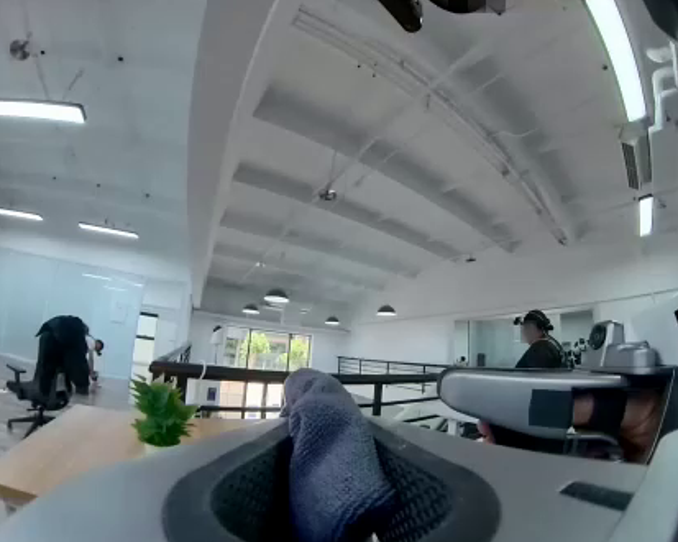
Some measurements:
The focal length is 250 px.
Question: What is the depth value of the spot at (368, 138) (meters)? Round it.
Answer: 2.8

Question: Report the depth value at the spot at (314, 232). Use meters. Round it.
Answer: 5.1

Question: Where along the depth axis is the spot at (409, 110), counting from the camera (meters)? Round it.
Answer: 2.4

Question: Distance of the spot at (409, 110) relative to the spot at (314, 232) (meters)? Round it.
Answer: 3.1

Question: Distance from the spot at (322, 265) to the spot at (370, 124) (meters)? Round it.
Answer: 3.9

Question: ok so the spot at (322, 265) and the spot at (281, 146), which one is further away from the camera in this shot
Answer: spot at (322, 265)

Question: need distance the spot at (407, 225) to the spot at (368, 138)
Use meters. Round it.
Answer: 2.4

